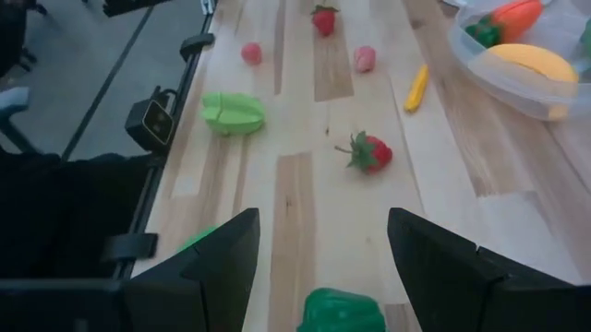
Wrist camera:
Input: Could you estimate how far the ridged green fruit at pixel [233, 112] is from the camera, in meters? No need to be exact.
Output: about 0.33m
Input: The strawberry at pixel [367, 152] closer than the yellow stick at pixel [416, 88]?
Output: yes
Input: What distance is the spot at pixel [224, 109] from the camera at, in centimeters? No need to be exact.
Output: about 34cm
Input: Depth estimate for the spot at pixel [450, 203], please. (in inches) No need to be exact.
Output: about 10in
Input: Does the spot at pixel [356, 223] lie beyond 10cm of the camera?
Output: yes
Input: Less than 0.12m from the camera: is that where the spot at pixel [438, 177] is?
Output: no
